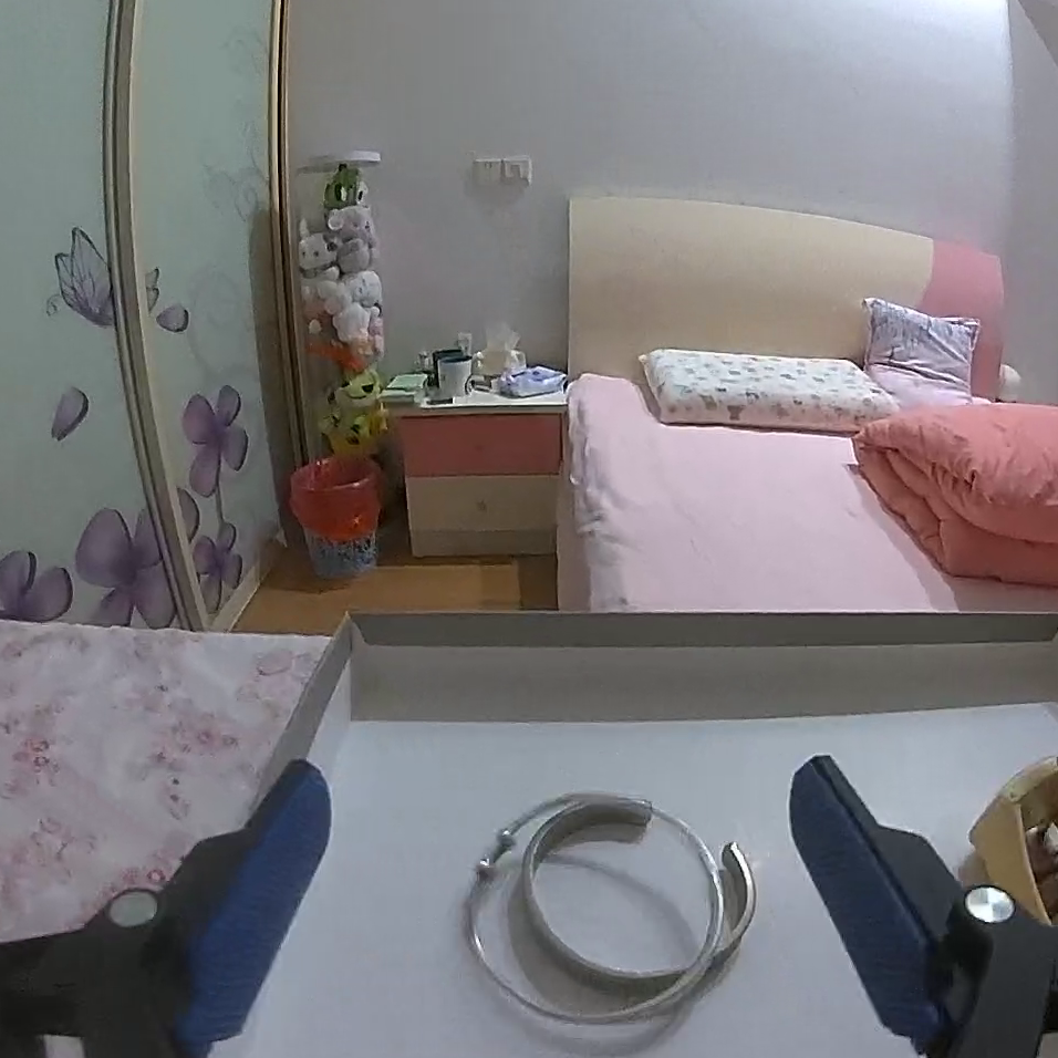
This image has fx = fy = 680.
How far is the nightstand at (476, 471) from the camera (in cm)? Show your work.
True span ≈ 45.7 cm
Opposite edges: (476, 391), (478, 554)
Span in pixels = sqrt((478 - 476)^2 + (554 - 391)^2) = 163 px
Distance = focal length * true span / span in pixels = 680 * 45.7 / 163 = 190.7 cm
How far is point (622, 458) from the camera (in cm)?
139.0
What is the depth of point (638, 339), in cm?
189.6
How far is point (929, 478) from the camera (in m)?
1.082
